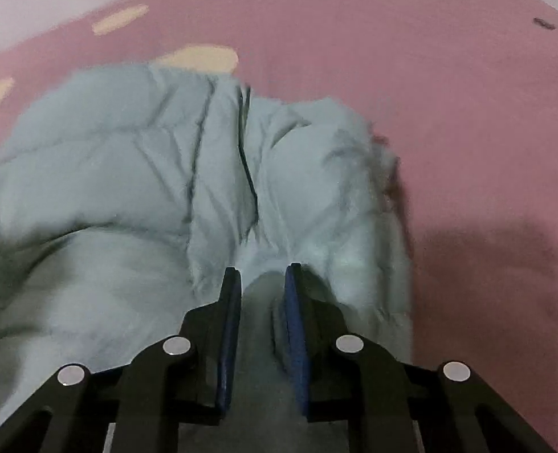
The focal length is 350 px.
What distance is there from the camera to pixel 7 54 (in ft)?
1.769

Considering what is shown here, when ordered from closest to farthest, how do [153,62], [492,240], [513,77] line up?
1. [492,240]
2. [513,77]
3. [153,62]

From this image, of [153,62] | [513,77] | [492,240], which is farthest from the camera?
[153,62]

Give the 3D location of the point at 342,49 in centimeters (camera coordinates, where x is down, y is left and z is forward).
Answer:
(-16.2, -6.0, 29.5)

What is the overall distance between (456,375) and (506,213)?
134 mm

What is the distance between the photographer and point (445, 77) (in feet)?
0.817

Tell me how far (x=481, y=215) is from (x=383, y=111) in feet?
0.337

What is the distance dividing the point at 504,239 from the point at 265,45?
0.926 ft

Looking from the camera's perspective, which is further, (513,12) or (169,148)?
(513,12)

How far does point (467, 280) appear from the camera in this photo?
5.83 inches

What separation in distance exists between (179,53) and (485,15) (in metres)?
0.388

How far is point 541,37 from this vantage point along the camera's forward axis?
0.297m

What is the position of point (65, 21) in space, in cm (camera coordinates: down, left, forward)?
(-43.1, 46.1, 56.3)

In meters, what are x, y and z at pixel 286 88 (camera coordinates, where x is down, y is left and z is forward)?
(-0.108, -0.006, 0.264)

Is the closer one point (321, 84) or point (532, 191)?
point (532, 191)

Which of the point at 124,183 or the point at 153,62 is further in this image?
the point at 153,62

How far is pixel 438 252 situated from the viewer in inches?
6.28

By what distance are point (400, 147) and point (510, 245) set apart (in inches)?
3.55

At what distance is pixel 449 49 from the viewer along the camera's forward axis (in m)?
0.280

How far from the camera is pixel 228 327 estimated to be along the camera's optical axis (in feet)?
0.293

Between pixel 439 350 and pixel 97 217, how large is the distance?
184 mm

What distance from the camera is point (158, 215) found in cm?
17.9

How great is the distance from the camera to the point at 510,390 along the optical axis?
0.371 feet
